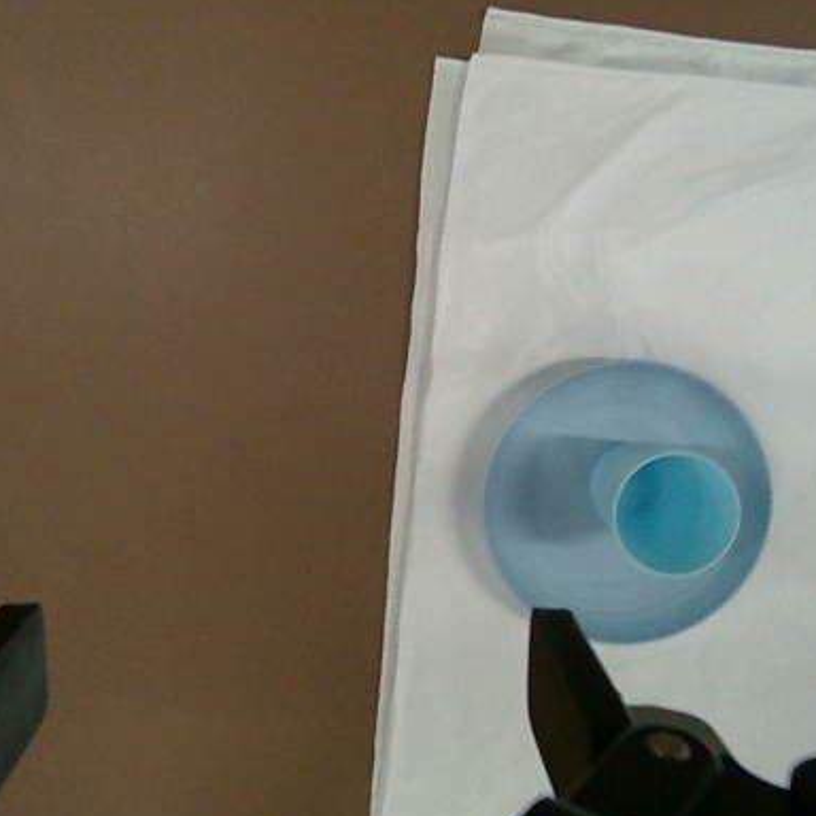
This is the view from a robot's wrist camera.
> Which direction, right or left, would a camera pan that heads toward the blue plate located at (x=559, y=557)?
right
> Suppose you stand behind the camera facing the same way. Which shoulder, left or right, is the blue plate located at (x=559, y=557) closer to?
right
